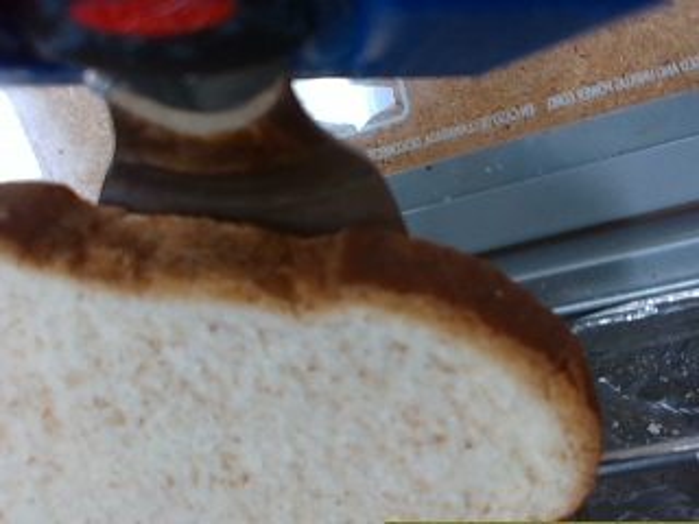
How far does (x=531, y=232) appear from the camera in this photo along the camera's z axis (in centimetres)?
15.0

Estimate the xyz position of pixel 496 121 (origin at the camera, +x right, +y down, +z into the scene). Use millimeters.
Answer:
(31, -31, 150)

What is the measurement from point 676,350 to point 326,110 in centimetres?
10.0

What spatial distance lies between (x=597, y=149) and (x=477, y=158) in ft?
0.084

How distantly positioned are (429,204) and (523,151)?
24 mm

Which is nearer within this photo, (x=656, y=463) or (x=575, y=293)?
(x=575, y=293)

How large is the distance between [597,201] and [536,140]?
1.9 cm

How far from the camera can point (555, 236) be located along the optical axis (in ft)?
0.490

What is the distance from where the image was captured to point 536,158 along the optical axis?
0.487 ft

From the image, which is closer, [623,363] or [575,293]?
[575,293]

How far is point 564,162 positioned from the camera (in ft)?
0.484

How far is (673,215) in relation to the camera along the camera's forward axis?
14.3 centimetres

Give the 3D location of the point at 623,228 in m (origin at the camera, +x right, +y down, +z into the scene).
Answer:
(0.057, -0.007, 0.146)

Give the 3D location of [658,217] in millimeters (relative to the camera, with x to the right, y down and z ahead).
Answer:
(64, -9, 144)

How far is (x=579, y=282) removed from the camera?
141mm

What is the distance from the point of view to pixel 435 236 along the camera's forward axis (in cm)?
15.5

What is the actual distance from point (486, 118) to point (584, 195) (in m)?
0.027

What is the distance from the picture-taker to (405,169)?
0.154 meters

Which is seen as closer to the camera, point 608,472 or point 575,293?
point 575,293

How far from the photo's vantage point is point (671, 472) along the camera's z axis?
0.175m

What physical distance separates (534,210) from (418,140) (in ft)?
0.100
